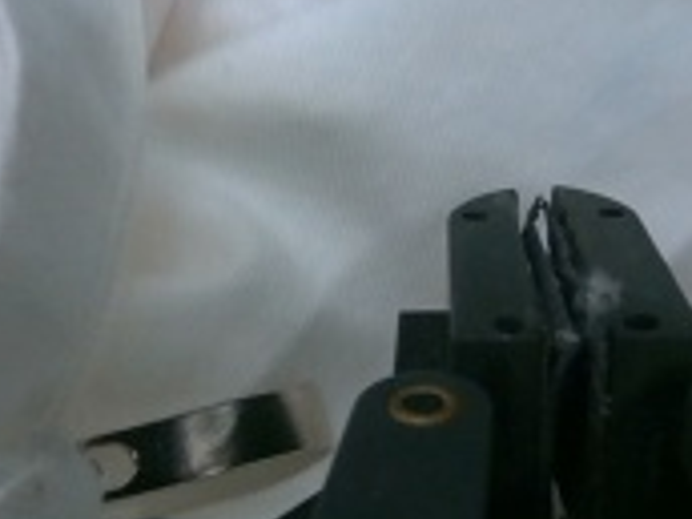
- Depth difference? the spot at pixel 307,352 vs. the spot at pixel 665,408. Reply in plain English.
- Close to 5.8cm.
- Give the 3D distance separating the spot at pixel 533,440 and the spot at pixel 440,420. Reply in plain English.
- Around 1.2cm.
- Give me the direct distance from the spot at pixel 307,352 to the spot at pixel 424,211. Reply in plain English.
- That's roughly 2.7cm.
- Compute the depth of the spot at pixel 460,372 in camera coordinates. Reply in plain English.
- 7.8cm from the camera.
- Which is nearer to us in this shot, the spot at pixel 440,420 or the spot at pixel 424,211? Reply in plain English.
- That would be the spot at pixel 440,420.
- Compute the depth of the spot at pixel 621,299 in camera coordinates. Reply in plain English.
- Around 8.0cm.
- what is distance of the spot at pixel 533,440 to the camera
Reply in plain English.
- Somewhere near 7.8cm.
